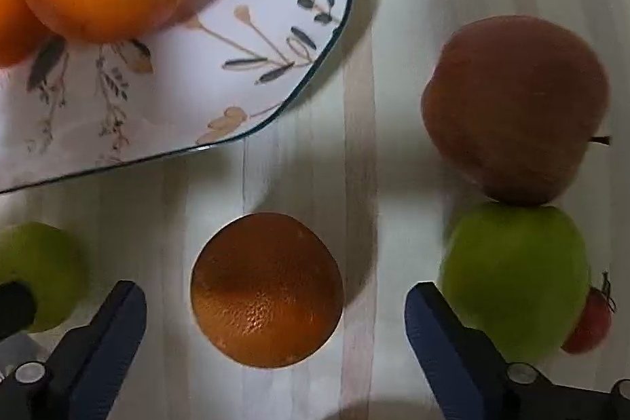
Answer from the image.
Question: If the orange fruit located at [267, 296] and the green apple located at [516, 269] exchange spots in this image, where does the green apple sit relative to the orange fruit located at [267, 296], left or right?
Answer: Left.

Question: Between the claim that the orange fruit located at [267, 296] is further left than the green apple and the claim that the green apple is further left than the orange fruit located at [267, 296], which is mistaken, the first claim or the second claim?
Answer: The second claim.

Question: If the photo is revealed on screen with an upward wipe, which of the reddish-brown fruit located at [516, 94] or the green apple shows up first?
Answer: The green apple.

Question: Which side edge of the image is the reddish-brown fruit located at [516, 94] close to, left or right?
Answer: Right.

